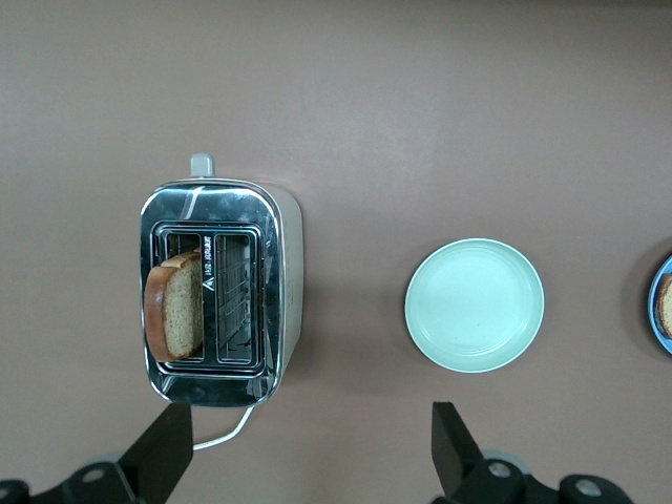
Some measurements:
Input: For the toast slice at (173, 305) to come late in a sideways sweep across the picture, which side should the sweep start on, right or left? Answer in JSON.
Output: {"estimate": "right"}
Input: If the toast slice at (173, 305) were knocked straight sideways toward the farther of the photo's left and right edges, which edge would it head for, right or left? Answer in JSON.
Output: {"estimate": "right"}
